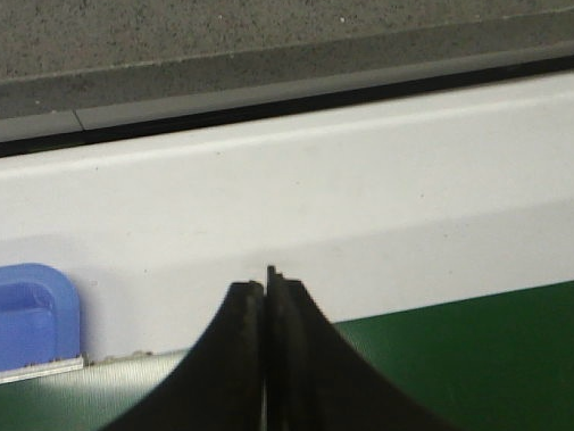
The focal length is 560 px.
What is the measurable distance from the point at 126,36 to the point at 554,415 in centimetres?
34.0

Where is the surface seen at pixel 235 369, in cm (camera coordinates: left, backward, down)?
(0.8, -8.3, 2.2)

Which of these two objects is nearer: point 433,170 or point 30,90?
point 30,90

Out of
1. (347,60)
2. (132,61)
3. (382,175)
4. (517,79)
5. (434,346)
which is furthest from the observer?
(517,79)

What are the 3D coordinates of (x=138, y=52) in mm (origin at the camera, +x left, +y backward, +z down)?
(99, -363, -108)

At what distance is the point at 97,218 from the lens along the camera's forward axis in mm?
413

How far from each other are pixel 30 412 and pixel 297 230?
0.208 meters

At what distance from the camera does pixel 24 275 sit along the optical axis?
0.363 metres

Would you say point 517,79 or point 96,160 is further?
point 517,79

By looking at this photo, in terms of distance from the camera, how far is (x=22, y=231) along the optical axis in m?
0.407

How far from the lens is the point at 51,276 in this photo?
36.4cm

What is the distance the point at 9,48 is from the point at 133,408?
36.0 centimetres

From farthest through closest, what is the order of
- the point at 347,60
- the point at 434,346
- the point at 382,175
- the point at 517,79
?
the point at 517,79, the point at 382,175, the point at 347,60, the point at 434,346

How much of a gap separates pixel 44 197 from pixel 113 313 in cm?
11.1

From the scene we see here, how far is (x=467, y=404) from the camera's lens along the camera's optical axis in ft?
1.008

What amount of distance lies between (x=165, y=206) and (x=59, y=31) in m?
0.142

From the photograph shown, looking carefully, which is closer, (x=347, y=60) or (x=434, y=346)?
(x=434, y=346)

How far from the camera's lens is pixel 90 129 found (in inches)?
17.43

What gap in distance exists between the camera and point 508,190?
432 mm

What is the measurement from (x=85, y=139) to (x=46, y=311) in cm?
14.3

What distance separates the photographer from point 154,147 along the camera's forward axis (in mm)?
442

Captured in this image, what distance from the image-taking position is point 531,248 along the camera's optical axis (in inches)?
16.24

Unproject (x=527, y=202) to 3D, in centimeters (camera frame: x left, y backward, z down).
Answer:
(-18.0, -42.8, -1.0)
